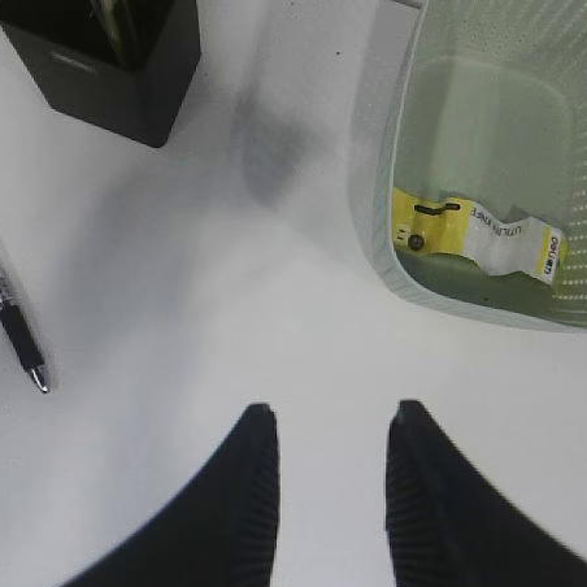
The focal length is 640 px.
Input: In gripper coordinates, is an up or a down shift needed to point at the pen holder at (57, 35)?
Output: The gripper should go up.
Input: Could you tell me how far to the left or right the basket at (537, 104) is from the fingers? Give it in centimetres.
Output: From here, 15.3 cm to the right.
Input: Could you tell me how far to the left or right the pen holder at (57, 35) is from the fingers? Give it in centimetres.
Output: From here, 13.6 cm to the left.
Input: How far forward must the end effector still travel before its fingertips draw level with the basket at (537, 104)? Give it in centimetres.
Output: About 36.3 cm along the axis.
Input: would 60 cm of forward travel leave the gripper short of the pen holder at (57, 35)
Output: no
